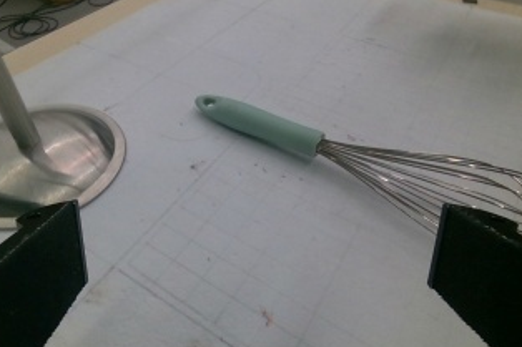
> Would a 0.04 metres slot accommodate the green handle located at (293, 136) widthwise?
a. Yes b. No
a
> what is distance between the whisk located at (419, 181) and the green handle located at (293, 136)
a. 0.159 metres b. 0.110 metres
b
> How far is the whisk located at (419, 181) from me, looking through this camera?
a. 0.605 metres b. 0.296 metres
b
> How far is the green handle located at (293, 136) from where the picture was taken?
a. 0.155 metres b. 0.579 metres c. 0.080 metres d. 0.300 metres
d
